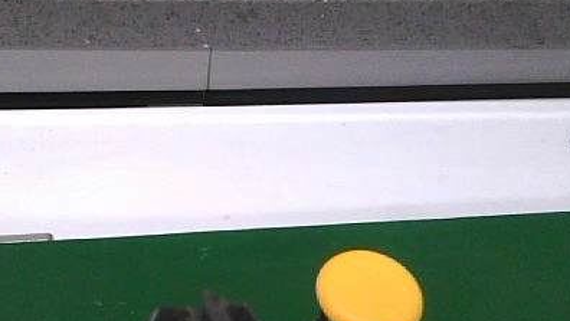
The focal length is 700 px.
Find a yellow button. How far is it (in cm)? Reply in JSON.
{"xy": [370, 297], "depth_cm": 24.7}
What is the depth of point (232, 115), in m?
0.54
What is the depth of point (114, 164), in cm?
49.6
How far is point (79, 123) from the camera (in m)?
0.52
